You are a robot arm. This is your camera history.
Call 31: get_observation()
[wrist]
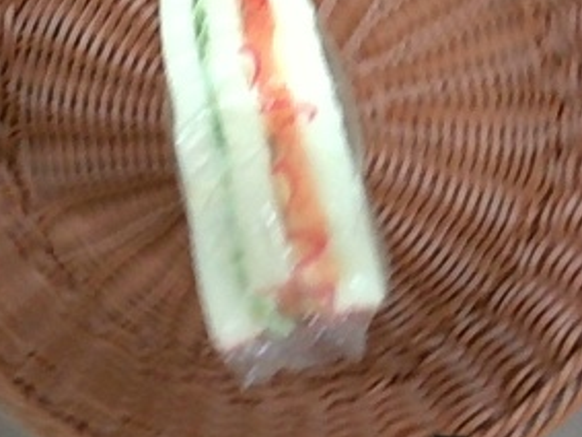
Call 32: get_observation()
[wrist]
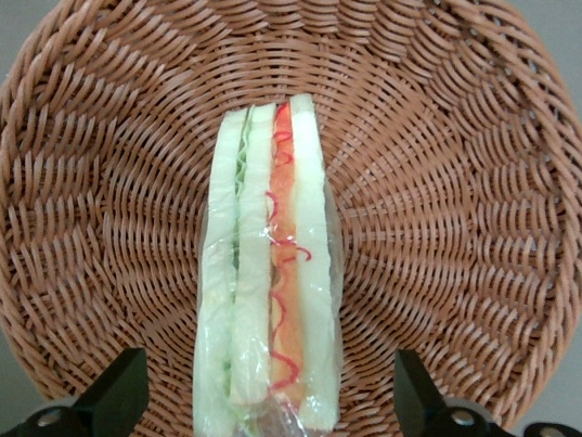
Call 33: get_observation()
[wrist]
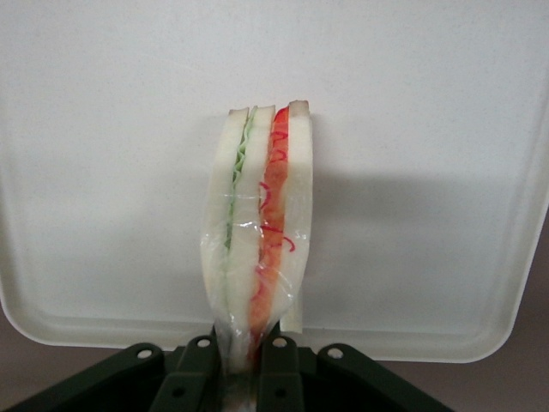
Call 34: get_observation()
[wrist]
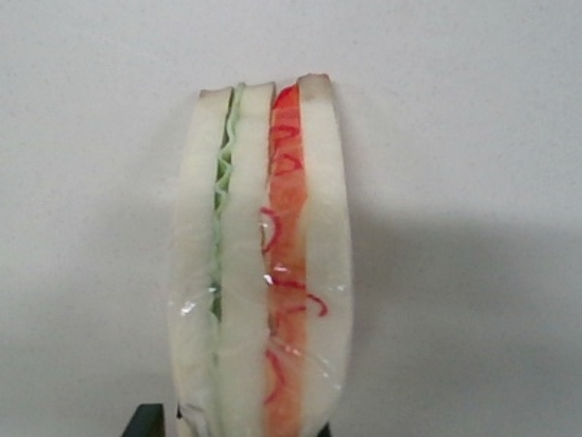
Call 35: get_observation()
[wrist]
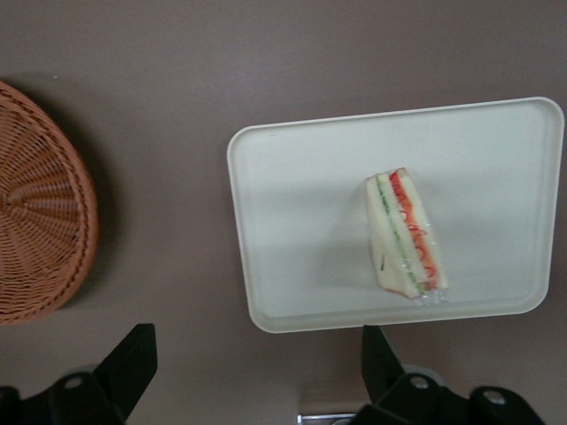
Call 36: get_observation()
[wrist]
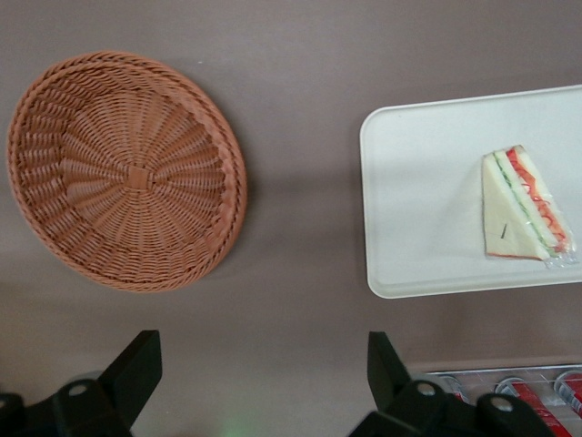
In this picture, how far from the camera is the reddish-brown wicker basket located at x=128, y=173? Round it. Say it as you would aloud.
Forty-six centimetres.
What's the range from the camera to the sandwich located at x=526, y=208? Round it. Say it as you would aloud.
Forty-one centimetres.
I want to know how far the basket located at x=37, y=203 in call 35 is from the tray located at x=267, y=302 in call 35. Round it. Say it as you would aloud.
Thirty-one centimetres.
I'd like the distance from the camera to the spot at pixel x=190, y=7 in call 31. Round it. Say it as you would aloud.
Twenty-six centimetres.
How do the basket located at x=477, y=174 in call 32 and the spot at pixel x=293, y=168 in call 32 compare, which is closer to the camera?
The spot at pixel x=293, y=168 in call 32.
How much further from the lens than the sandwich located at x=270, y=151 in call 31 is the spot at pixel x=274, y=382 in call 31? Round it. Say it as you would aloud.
Eleven centimetres.
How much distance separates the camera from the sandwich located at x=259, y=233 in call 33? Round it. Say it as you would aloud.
Fifteen centimetres.
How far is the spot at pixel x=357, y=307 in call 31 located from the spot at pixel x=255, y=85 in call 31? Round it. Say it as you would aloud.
Seven centimetres.
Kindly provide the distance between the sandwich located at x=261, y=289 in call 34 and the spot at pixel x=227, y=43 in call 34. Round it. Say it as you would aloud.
Ten centimetres.
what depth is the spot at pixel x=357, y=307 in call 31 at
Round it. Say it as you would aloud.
Twenty-one centimetres.
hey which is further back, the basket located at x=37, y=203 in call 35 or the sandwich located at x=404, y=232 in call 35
The basket.
